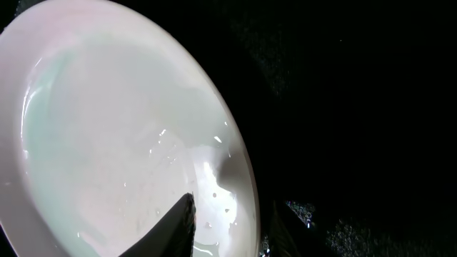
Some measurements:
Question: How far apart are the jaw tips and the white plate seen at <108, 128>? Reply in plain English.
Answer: The straight-line distance between the gripper tips and the white plate seen at <108, 128> is 7.8 cm.

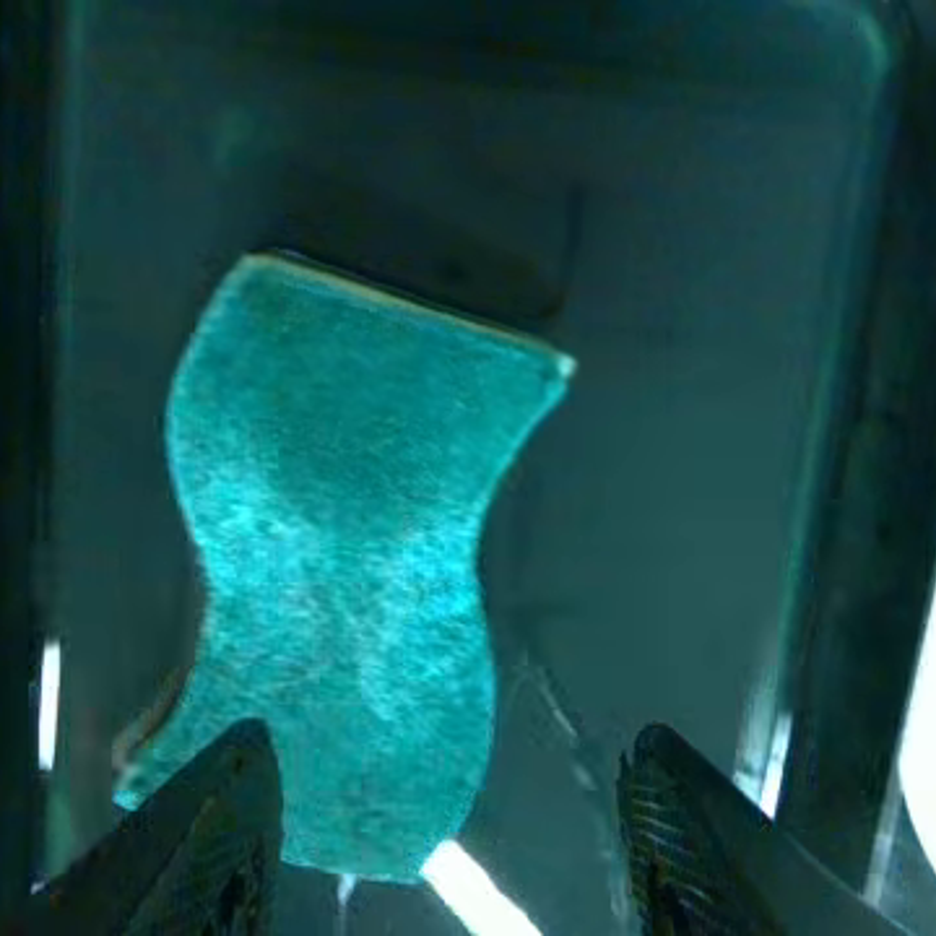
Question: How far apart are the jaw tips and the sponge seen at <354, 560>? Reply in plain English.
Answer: The straight-line distance between the gripper tips and the sponge seen at <354, 560> is 7.5 cm.

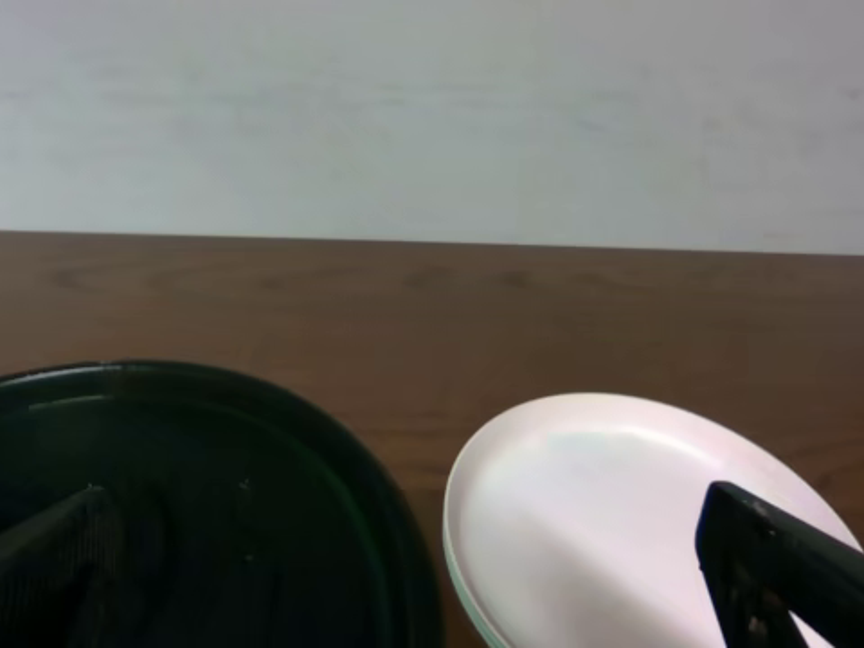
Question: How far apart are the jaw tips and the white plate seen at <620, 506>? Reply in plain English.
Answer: The straight-line distance between the gripper tips and the white plate seen at <620, 506> is 25.4 cm.

